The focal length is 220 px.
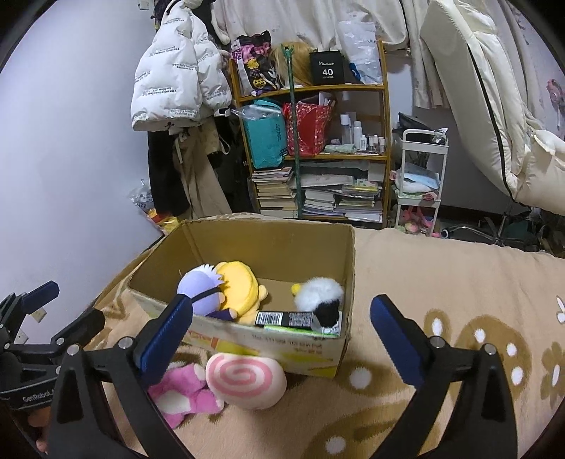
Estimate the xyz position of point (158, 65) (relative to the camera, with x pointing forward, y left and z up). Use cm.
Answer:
(54.8, 47.5, 65.3)

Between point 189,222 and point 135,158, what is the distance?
1034 mm

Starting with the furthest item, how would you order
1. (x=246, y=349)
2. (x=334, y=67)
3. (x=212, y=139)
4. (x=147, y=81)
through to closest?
(x=212, y=139), (x=334, y=67), (x=147, y=81), (x=246, y=349)

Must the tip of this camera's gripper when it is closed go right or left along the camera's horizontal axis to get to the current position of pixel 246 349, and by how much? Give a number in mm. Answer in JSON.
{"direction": "left", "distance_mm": 35}

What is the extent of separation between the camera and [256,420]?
169mm

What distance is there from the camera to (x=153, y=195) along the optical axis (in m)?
0.964

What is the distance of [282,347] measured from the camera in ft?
0.536

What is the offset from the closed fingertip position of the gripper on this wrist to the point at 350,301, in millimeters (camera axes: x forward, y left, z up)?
(36, -55, -18)

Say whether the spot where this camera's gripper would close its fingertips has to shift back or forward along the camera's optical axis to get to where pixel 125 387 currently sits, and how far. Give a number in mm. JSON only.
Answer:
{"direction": "back", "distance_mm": 89}

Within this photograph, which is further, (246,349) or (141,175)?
(141,175)

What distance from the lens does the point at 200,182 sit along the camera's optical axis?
105.7cm

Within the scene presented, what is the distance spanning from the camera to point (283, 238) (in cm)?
27.7

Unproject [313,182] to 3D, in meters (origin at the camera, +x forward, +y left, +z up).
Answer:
(1.035, -0.157, 0.253)

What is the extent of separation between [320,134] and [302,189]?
285 millimetres

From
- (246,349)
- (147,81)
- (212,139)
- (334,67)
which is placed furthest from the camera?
(212,139)

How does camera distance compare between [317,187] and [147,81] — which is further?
[317,187]

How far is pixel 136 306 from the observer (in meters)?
0.327

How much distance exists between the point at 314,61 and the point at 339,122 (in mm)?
336

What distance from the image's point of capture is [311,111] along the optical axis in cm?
82.6

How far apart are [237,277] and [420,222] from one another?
1.087 m

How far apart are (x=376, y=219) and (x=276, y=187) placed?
52.6 cm

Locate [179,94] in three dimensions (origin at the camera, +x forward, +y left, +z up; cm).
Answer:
(62.3, 38.0, 52.2)

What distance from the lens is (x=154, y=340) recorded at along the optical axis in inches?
2.62

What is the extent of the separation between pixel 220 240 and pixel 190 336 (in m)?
0.143

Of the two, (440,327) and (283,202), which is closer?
(440,327)

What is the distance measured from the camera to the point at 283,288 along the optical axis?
1.033 feet

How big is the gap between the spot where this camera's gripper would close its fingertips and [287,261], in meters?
0.170
